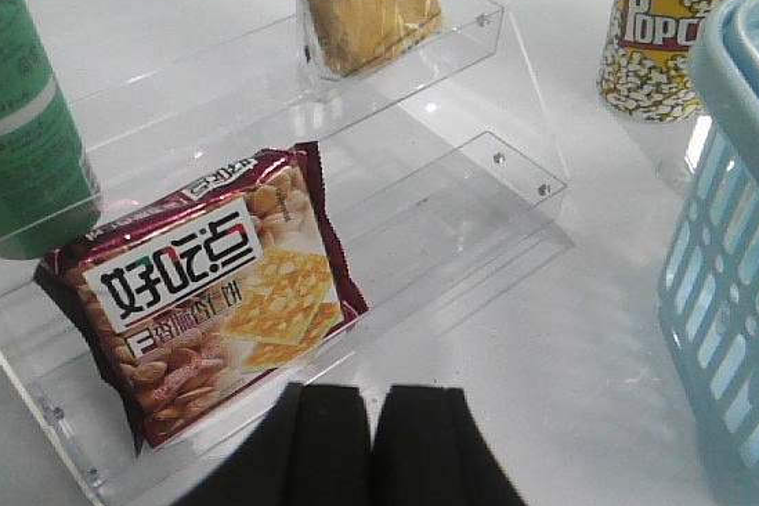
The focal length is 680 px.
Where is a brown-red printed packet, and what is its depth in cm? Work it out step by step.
Pixel: (201, 291)
Edge pixels: (94, 354), (326, 211)
Span in the image = sqrt((326 - 94)**2 + (354 - 211)**2) = 273 px
True span ~ 13.3 cm
Distance = focal length * true span / span in the image = 680 * 13.3 / 273 = 33.1 cm
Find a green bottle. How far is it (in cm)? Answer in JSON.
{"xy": [10, 169], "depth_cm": 28.7}
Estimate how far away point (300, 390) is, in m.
0.111
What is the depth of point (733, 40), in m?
0.293
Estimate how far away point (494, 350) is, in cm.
41.2
